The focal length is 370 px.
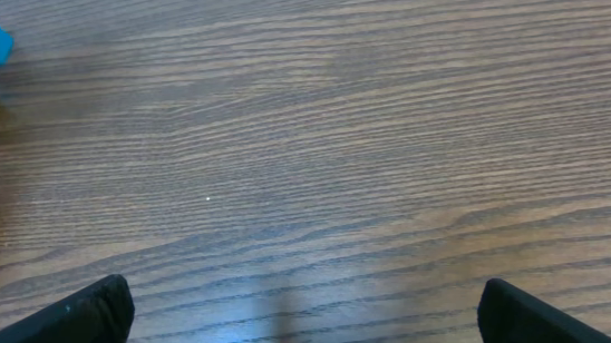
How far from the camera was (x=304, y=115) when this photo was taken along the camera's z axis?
0.755 feet

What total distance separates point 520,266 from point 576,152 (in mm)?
74

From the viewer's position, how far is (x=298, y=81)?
0.795 feet

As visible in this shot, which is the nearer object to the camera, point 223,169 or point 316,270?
point 316,270

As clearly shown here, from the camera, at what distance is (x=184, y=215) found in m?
0.21

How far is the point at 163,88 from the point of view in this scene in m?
0.26

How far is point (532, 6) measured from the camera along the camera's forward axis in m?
0.25

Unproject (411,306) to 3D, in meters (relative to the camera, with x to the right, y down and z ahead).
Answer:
(0.051, 0.065, 0.174)

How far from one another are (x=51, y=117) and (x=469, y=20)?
0.30 m

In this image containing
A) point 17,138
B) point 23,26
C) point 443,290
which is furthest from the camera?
point 23,26

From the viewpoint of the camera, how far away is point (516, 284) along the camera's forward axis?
17.3 centimetres

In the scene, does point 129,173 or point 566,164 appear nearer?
point 566,164

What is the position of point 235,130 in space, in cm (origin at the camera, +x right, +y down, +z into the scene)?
(-4.4, -2.6, 23.1)

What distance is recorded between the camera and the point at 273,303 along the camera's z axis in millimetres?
182

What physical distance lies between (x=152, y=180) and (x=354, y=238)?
5.00 inches

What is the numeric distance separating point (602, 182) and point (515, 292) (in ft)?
0.49

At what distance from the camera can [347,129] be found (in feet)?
0.73

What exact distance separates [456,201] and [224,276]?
13.0 cm

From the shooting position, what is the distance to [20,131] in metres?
0.25

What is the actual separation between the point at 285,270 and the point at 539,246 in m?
0.13

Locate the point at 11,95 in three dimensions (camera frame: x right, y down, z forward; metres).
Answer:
(-0.220, -0.057, 0.271)

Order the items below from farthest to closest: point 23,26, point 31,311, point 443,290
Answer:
point 23,26 → point 31,311 → point 443,290

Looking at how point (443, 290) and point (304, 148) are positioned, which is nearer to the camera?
point (443, 290)
